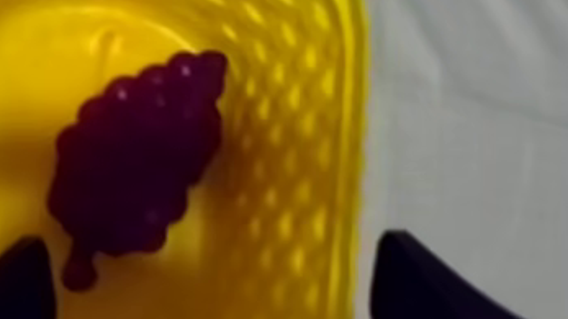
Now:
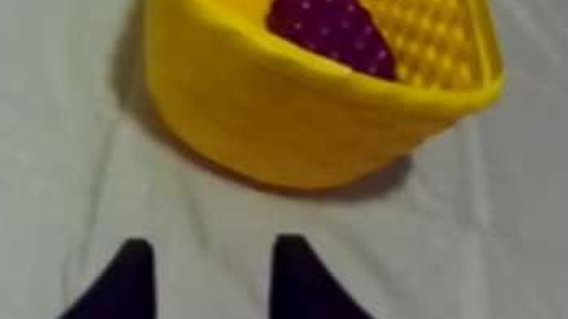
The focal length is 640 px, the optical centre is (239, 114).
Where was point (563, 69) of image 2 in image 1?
[541, 79]
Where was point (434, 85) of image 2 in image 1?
[281, 286]
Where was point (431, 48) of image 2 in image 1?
[290, 215]
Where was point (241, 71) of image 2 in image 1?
out of view
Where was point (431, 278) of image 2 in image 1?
out of view
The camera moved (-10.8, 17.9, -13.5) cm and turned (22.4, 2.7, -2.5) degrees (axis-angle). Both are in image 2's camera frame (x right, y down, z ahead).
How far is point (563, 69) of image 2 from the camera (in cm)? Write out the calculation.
Match in image 1: (541, 79)
Lens distortion: too large to triangulate
Depth by eye ≈ 51.7 cm
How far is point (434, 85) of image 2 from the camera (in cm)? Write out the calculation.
Match in image 1: (281, 286)
Lens distortion: too large to triangulate
Depth by eye ≈ 34.4 cm
